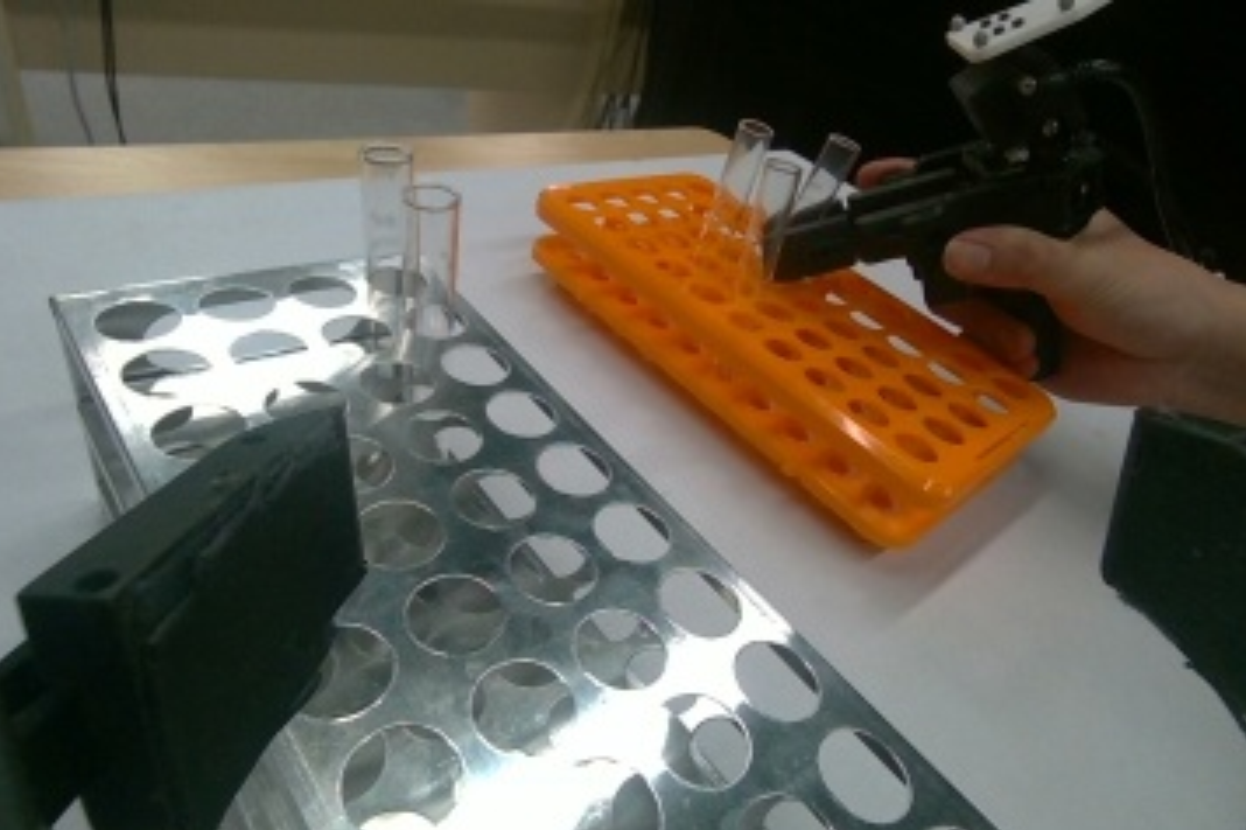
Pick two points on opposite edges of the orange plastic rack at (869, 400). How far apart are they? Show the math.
True size: about 24.2 cm
Edge pixels: (539, 196), (983, 483)
Apparent size = sqrt((983 - 539)^2 + (483 - 196)^2) = 529 px
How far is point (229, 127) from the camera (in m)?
1.956
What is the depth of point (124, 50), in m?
1.286
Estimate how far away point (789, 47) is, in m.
1.411
